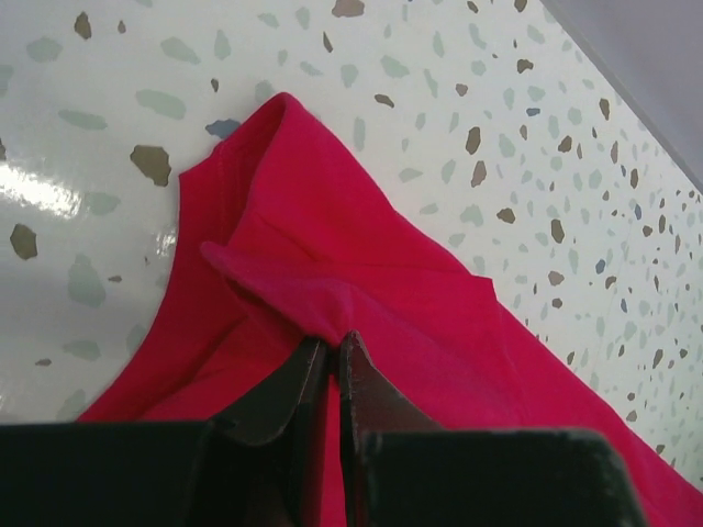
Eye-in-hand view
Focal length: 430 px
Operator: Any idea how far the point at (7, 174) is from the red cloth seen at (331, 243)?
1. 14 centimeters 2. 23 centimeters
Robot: 1
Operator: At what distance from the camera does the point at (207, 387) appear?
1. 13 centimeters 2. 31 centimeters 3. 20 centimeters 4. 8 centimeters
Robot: 3
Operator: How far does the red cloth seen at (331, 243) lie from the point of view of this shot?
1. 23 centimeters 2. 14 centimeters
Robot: 1
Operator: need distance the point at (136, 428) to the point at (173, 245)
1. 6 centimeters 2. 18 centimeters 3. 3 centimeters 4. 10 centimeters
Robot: 2
